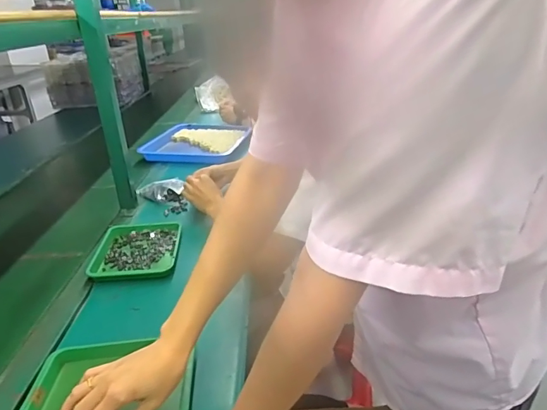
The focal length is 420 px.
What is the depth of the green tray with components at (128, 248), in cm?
92.5
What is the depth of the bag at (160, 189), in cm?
117.1
